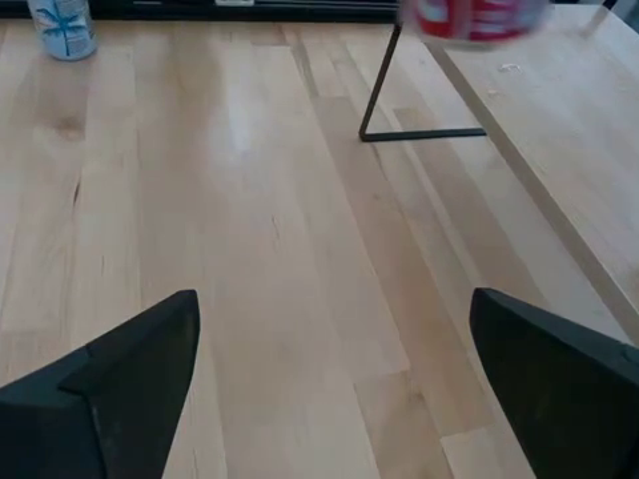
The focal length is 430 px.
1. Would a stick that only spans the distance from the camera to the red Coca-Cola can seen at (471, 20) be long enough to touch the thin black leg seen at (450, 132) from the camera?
no
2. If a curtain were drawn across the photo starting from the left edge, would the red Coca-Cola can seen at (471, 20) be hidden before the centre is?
no
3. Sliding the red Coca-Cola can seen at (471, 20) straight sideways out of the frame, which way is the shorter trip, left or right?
right
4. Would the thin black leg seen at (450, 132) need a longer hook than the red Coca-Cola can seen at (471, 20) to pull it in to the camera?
yes
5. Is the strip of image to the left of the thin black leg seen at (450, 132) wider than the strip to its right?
yes
